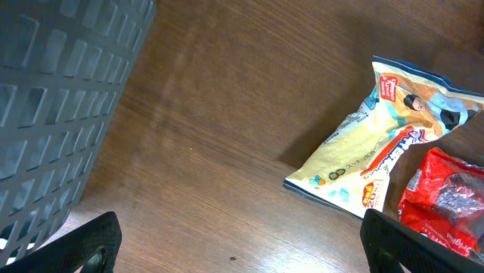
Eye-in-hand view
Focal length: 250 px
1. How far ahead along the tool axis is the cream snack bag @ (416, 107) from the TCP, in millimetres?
154 mm
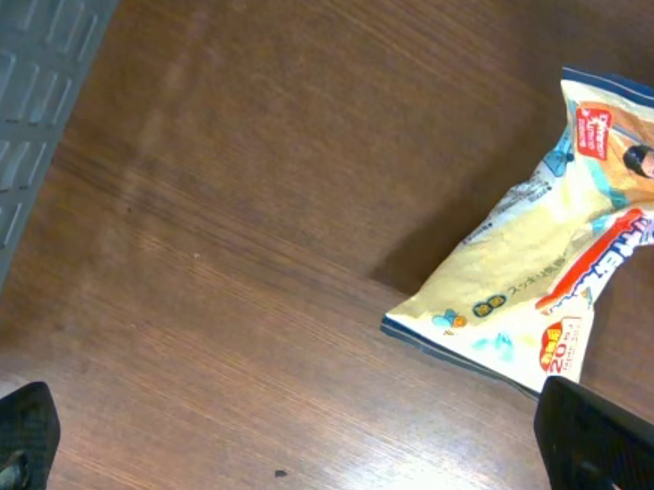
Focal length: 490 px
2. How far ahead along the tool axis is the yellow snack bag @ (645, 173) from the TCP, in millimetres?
153 mm
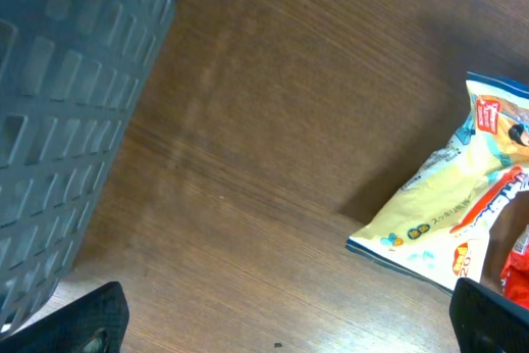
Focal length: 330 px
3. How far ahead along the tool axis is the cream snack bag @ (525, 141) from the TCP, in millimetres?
153 mm
